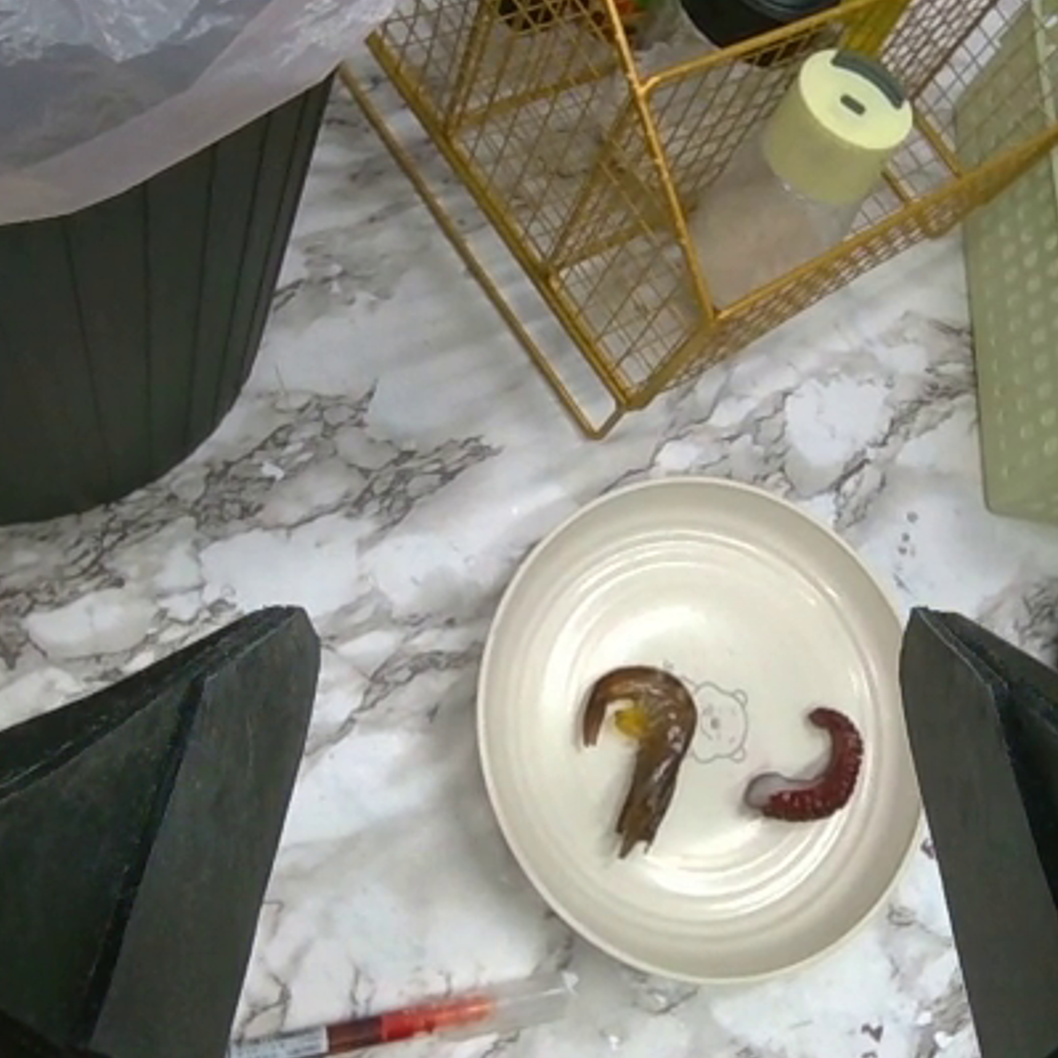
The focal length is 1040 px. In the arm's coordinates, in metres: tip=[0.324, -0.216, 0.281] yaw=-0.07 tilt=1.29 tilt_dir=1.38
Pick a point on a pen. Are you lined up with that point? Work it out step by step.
Pen: at (396, 1022)
Where the gripper would land if lowered vertically: (356, 816)
Gap right in the picture ≈ 0.019 m
Gap up in the picture ≈ -0.068 m
Picture right, in the arm's axes = (cos(yaw), sin(yaw)) = (cos(-0.07), sin(-0.07)) = (0.998, -0.070)
Picture up, in the arm's axes = (-sin(yaw), cos(yaw)) = (0.070, 0.998)
Move = gap right × picture right + gap up × picture up = 0.019 × (0.998, -0.070) + (-0.068) × (0.070, 0.998) = (0.014, -0.069) m
Goal = tip + move = (0.324, -0.216) + (0.014, -0.069) = (0.338, -0.285) m
Length of the move = √(0.014² + (-0.069)²) = 0.070 m
Lined up (within 0.02 m)? 0.070 ≥ 0.02, so no
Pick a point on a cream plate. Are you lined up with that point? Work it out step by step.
Cream plate: at (698, 717)
Where the gripper would land if lowered vertically: (356, 816)
Gap right in the picture ≈ 0.134 m
Gap up in the picture ≈ 0.044 m
Picture right, in the arm's axes = (cos(yaw), sin(yaw)) = (cos(-0.07), sin(-0.07)) = (0.998, -0.070)
Picture up, in the arm's axes = (-sin(yaw), cos(yaw)) = (0.070, 0.998)
Move = gap right × picture right + gap up × picture up = 0.134 × (0.998, -0.070) + 0.044 × (0.070, 0.998) = (0.137, 0.035) m
Goal = tip + move = (0.324, -0.216) + (0.137, 0.035) = (0.461, -0.181) m
Length of the move = √(0.137² + 0.035²) = 0.141 m
Lined up (within 0.02 m)? 0.141 ≥ 0.02, so no
